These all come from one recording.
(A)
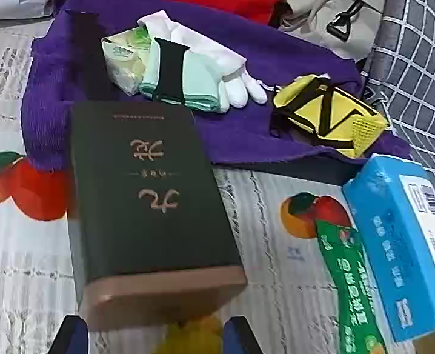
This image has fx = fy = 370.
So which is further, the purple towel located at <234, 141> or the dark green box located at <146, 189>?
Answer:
purple towel
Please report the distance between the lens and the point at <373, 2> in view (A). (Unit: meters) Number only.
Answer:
0.428
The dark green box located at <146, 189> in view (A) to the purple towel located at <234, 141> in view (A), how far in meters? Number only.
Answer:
0.112
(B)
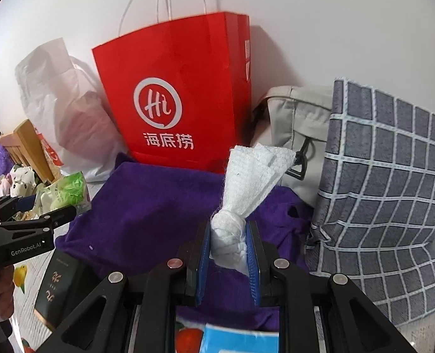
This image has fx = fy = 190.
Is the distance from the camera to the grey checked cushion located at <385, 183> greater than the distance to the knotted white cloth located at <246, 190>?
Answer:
Yes.
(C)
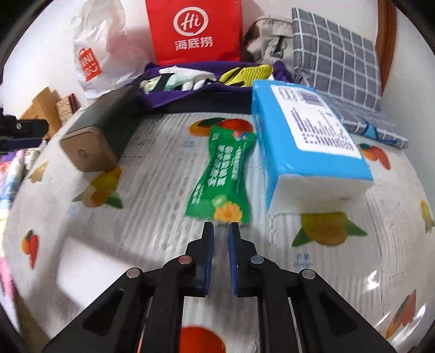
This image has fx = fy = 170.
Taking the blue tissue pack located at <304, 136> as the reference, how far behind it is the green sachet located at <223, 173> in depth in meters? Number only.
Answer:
0.048
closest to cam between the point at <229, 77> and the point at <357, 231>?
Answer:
point at <357, 231>
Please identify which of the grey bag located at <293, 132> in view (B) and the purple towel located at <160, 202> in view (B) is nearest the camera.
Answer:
grey bag
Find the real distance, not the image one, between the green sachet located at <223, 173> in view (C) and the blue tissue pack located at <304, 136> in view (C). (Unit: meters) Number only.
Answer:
0.081
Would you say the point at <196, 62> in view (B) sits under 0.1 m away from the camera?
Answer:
No.
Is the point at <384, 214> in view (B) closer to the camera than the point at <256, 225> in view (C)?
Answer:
No.
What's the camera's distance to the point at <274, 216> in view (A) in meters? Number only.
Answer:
0.295
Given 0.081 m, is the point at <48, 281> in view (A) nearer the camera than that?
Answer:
No.
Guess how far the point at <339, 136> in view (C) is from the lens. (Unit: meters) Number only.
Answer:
0.113
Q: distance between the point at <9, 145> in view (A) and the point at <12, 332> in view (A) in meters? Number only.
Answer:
0.134
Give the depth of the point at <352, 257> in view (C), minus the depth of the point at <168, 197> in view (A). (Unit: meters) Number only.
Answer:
-0.081
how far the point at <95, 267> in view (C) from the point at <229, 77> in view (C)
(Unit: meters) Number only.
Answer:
0.330
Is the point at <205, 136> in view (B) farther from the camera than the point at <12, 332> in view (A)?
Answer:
Yes.
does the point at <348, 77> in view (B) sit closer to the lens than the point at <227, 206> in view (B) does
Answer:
No.
